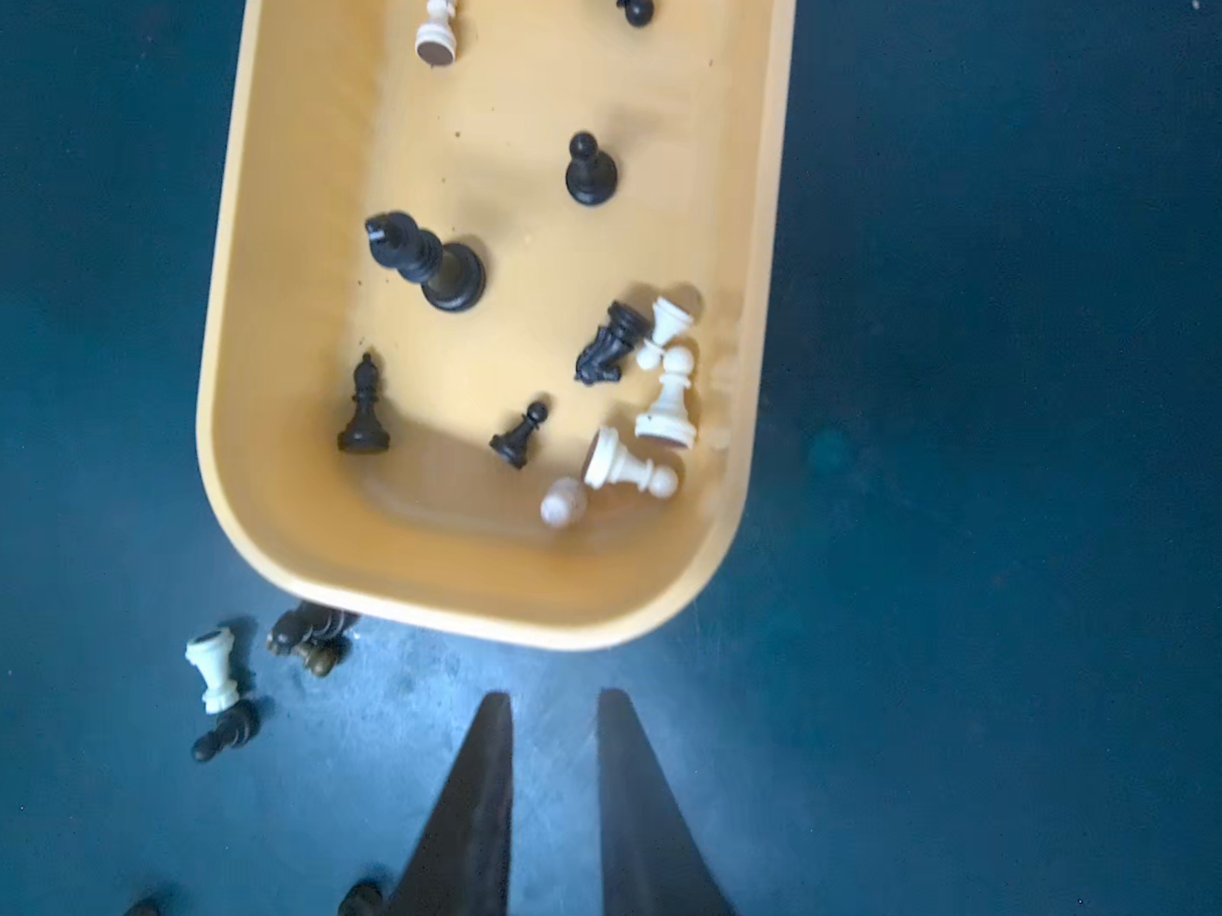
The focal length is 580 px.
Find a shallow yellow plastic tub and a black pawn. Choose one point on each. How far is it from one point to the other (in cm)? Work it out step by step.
Shallow yellow plastic tub: at (407, 534), depth ~ 21.7 cm
Black pawn: at (591, 171), depth ~ 21.1 cm
Gap in the image plane ~ 14.2 cm
Depth gap = 21.7 - 21.1 = 0.6 cm
Straight-line distance = sqrt(gap in the image plane**2 + depth gap**2) = sqrt(14.2**2 + 0.6**2) = 14.2 cm
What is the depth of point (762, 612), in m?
0.211
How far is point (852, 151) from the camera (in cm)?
21.5
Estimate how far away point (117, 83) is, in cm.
28.5
